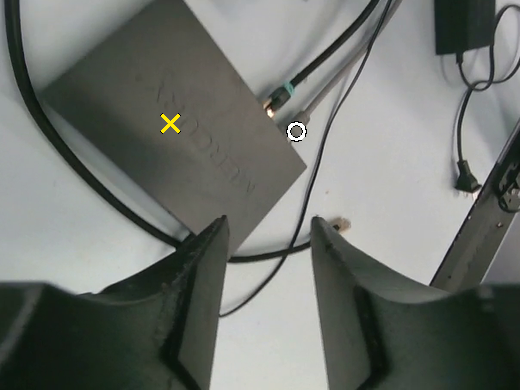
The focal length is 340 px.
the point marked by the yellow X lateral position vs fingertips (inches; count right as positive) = -2.4
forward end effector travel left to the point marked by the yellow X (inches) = 3.3
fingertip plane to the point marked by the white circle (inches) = 4.9
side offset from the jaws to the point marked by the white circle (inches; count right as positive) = 0.9
